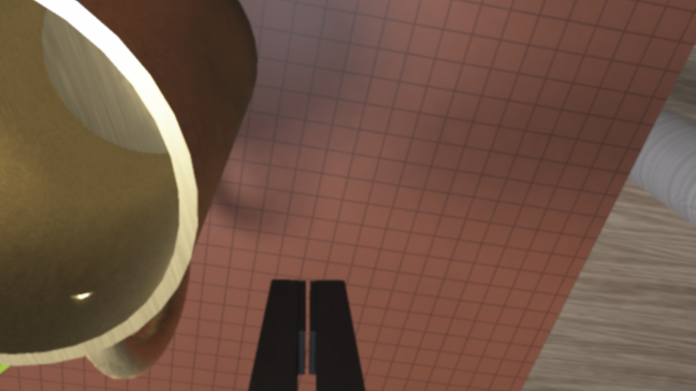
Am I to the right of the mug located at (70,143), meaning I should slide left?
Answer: yes
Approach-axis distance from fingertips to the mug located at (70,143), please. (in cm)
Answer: 6.2 cm
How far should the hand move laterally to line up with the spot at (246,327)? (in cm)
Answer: 3.0 cm left
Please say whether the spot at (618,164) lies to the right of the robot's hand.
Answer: yes
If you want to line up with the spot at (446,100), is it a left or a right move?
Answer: right
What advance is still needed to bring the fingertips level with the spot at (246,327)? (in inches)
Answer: 3.2 in
